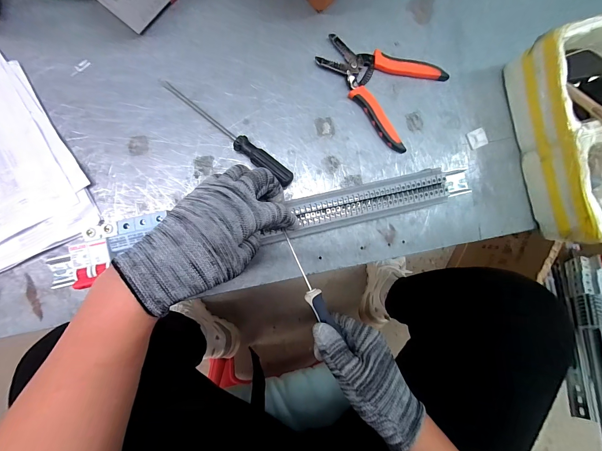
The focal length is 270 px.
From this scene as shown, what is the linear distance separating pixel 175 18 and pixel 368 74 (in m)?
0.25

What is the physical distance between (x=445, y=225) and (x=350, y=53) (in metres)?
0.26

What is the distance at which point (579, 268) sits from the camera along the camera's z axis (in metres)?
0.59

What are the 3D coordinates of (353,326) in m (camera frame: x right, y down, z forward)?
(0.055, 0.105, 0.280)

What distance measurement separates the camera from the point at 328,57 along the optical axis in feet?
1.14

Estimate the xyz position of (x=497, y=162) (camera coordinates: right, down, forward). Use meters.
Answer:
(0.269, -0.086, 0.371)

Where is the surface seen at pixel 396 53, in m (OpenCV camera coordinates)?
(0.127, -0.228, 0.359)

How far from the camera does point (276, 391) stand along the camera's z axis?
454 mm

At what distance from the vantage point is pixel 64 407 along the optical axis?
187mm

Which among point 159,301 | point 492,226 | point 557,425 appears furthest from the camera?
point 557,425

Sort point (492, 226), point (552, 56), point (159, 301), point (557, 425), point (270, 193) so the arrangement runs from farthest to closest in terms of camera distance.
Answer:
point (557, 425) > point (492, 226) > point (552, 56) > point (270, 193) > point (159, 301)

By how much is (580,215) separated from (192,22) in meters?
0.52

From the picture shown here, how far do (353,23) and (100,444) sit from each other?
50.6cm

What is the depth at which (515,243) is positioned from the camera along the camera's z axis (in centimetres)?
62.8

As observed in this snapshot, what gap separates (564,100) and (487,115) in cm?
8.0

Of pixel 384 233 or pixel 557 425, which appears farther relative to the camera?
pixel 557 425

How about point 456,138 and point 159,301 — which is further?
point 456,138

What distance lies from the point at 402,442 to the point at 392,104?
373 millimetres

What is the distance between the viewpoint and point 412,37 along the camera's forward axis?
1.186 feet

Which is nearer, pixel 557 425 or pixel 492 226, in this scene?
pixel 492 226

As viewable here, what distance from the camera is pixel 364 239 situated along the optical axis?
1.166ft

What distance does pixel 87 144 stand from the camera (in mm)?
326

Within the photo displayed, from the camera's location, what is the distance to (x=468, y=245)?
759 mm
